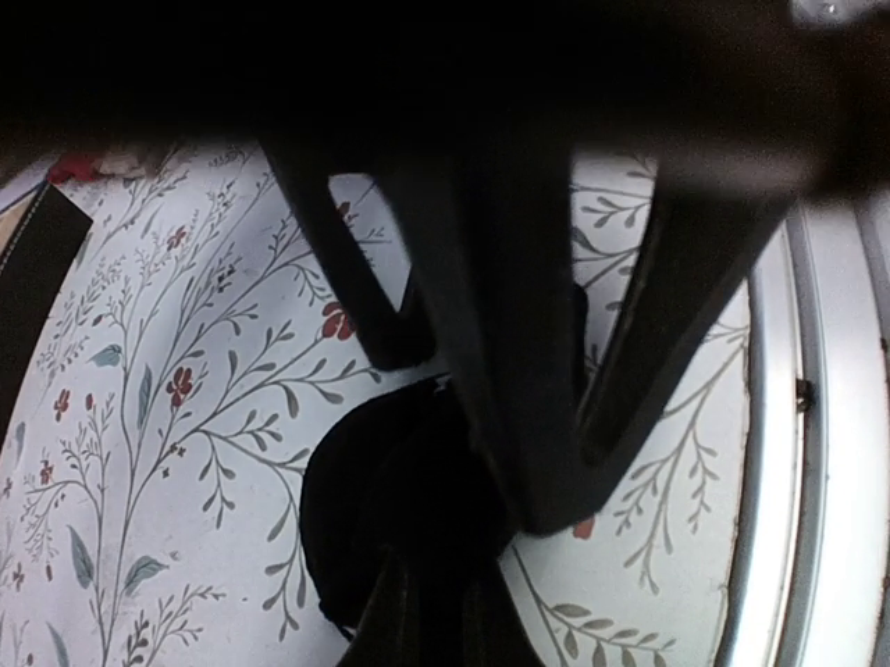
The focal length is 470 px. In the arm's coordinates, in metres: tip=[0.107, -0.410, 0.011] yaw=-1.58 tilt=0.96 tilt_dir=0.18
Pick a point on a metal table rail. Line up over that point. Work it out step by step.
Metal table rail: pixel (821, 417)
Going straight down, the gripper lands at: (442, 566)
Error right in the image ~ 0.097 m
Error up in the image ~ 0.025 m
Image right, in the arm's axes = (cos(yaw), sin(yaw)) = (cos(-1.58), sin(-1.58)) = (-0.009, -1.000)
Image up, in the arm's axes = (-sin(yaw), cos(yaw)) = (1.000, -0.009)
Move = error right * image right + error up * image up = 0.097 * (-0.009, -1.000) + 0.025 * (1.000, -0.009) = (0.024, -0.097) m
New position = tip + move = (0.107, -0.410) + (0.024, -0.097) = (0.131, -0.507) m
Distance to move = sqrt(0.024**2 + (-0.097)**2) = 0.100 m
Lined up before the move (within 0.02 m)? 0.100 >= 0.02, so no
